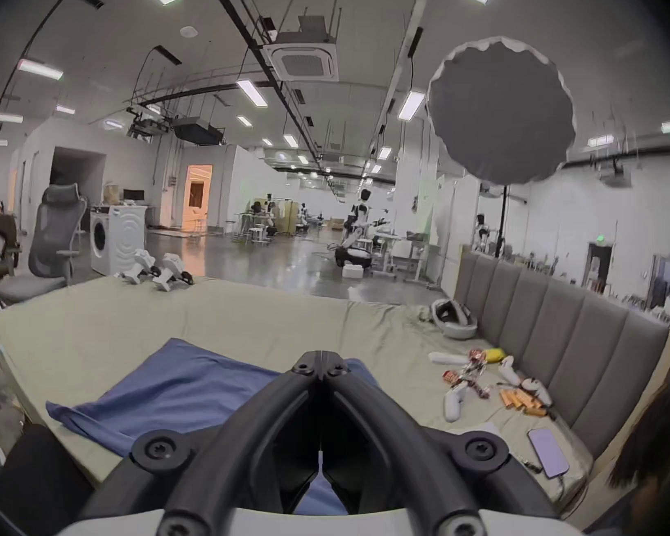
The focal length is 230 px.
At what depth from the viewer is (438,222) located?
3.943m

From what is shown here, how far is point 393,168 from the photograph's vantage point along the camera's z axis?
7.265 meters

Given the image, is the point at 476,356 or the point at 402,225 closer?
the point at 476,356

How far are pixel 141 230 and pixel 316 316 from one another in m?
2.720

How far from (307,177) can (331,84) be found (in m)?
3.202

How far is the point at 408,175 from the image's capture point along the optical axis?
600.3cm

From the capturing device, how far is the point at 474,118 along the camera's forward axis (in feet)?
3.021

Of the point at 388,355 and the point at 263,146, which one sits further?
the point at 263,146

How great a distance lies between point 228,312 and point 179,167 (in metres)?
8.293

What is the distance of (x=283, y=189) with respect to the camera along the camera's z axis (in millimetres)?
7469

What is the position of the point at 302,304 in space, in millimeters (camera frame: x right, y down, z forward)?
(-154, 176, 1095)

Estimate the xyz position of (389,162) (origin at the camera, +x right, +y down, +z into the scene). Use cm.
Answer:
(188.4, -352.4, 722.3)

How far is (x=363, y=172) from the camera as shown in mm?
7458

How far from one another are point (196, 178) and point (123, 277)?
735.3 centimetres

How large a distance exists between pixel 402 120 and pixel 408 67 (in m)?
1.829

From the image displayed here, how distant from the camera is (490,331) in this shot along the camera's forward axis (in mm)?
843

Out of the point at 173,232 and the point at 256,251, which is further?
the point at 173,232

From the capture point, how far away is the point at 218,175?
660.1cm

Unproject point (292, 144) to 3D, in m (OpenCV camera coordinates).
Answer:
(-1.443, -4.282, 7.238)

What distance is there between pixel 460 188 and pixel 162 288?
12.070 ft

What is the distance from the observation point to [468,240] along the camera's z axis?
2.686m
